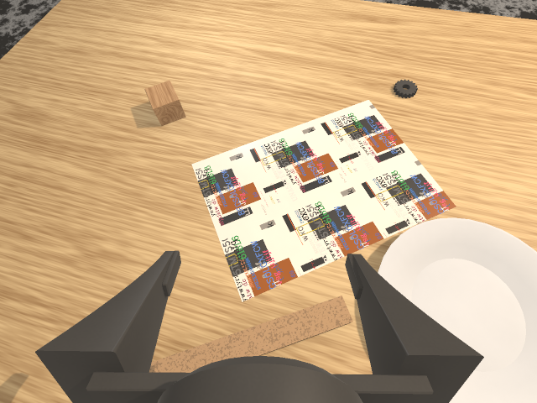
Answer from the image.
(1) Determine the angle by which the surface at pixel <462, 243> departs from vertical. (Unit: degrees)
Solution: 64
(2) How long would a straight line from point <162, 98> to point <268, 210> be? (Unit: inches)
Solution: 9.3
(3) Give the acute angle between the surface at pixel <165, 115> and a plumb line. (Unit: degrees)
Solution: 0
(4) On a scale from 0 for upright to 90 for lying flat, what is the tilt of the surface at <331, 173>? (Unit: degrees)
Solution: 90
